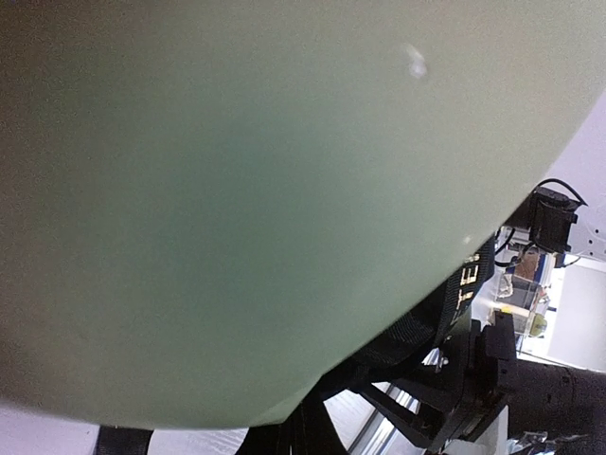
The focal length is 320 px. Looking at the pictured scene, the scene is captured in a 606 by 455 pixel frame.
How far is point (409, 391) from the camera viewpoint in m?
0.167

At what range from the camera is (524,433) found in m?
0.137

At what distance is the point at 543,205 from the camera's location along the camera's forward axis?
15.13 inches

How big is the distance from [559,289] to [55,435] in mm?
5998

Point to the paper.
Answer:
(237, 190)

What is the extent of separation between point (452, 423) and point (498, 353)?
0.164 feet

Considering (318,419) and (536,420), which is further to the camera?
(536,420)

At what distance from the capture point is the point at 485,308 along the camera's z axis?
2.228ft

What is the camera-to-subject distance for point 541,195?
1.285ft

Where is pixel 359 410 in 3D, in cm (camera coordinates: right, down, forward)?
(5.9, 17.4, 25.8)

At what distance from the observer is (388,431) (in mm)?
311

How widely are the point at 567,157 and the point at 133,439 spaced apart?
0.748m

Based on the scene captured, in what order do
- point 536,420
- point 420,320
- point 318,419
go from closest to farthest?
1. point 318,419
2. point 420,320
3. point 536,420

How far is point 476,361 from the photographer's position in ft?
0.520

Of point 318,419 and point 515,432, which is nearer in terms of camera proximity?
point 318,419

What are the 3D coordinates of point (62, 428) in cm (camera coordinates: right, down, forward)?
(-8.7, 7.7, 8.1)

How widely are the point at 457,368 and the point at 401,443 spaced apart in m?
0.295

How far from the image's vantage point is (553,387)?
0.137 metres
